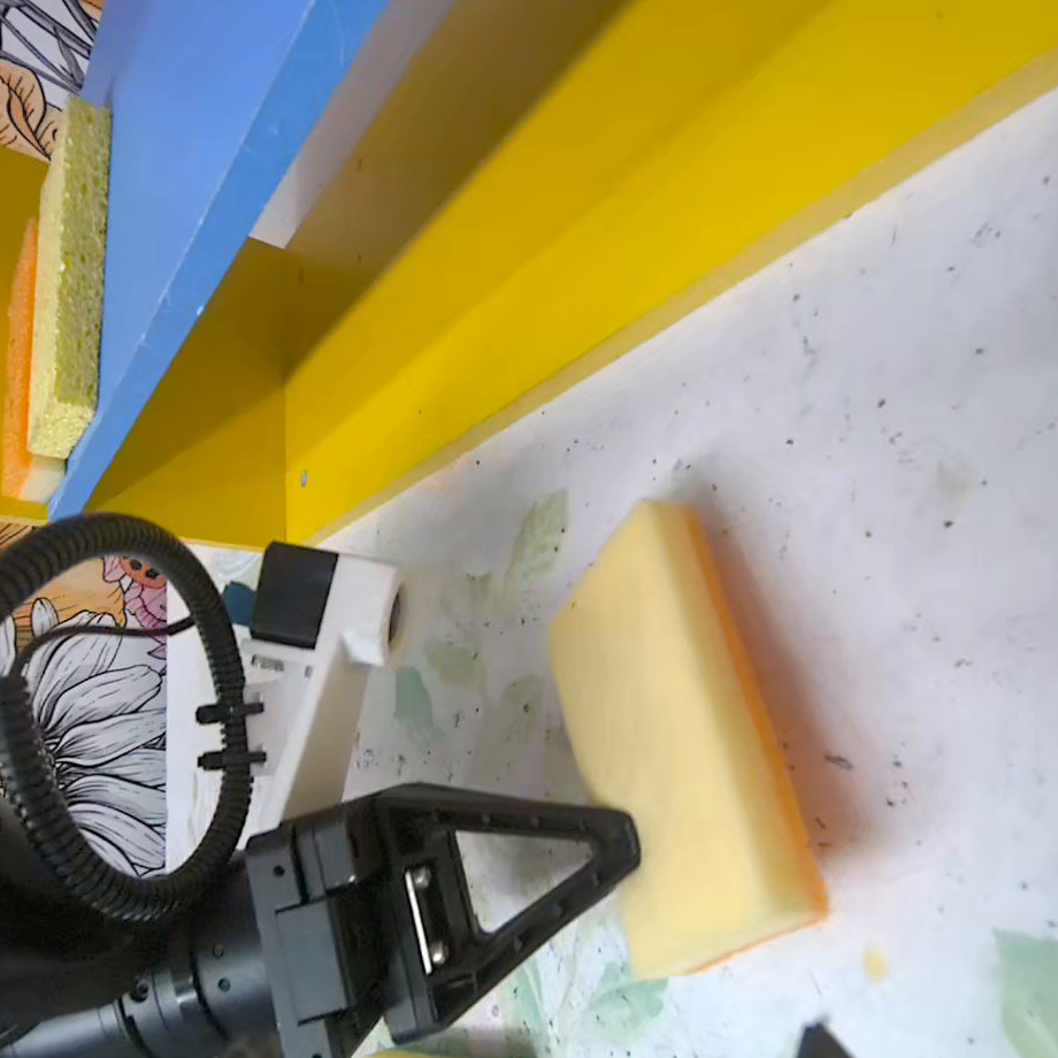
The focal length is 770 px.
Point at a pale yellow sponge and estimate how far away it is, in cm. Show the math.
Pixel: (666, 717)
Edges: (604, 547), (736, 950)
Span in the image = sqrt((736 - 604)**2 + (950 - 547)**2) = 424 px
Physical span ~ 11.5 cm
Distance from the camera = focal length * physical span / span in the image = 770 * 11.5 / 424 = 20.9 cm
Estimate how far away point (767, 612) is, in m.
0.228
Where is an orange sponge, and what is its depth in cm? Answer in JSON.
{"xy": [30, 472], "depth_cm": 36.6}
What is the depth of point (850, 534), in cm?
20.8
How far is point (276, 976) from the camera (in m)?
0.196
